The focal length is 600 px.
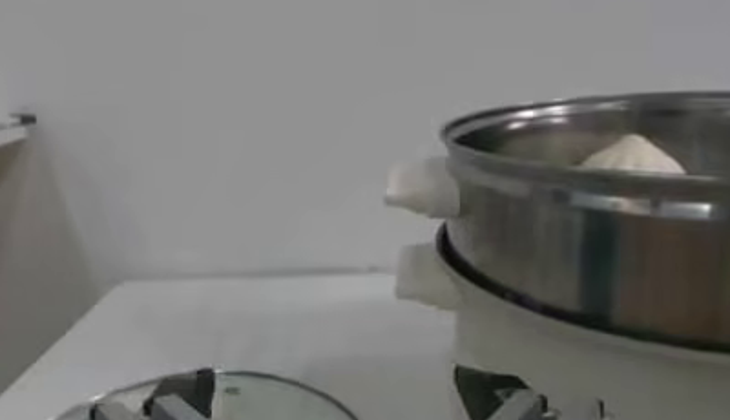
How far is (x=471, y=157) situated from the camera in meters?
0.32

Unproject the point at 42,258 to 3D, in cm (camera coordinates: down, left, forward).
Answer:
(6.4, 43.0, 75.8)

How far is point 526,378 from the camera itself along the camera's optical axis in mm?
324

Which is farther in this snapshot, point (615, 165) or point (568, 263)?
point (615, 165)

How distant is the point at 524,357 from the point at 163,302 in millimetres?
485

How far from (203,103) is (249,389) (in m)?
0.36

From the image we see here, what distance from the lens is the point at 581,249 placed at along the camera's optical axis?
27.7 centimetres

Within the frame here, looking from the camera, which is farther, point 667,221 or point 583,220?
point 583,220

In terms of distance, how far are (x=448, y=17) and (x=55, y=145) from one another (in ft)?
1.63

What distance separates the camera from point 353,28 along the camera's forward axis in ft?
2.23

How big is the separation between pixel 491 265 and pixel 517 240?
0.091 feet

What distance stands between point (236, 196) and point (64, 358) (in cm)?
27.5

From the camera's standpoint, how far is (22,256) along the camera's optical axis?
75.8 cm

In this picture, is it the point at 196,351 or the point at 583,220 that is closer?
the point at 583,220

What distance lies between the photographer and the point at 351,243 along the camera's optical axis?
0.74 m

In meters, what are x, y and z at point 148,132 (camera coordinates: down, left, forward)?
(-0.095, 0.265, 0.716)

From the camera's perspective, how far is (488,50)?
0.68m

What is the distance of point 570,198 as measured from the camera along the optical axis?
0.898 feet

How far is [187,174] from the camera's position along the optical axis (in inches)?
28.67

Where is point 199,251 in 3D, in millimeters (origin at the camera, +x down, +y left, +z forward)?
(53, 213, 753)

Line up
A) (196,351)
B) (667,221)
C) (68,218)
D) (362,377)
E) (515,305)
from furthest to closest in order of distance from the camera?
(68,218) → (196,351) → (362,377) → (515,305) → (667,221)

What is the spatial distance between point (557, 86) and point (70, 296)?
664mm

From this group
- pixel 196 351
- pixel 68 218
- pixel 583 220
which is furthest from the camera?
pixel 68 218
